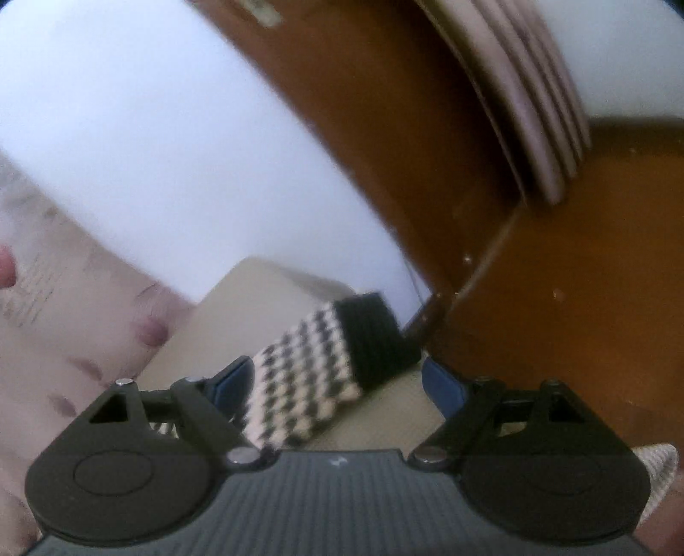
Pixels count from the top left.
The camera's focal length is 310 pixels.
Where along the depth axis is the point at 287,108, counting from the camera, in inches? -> Around 21.5 in.
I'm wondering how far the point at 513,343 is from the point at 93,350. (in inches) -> Around 37.2 in.
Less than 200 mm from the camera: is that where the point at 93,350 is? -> No.
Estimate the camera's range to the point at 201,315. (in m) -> Around 0.525 m.
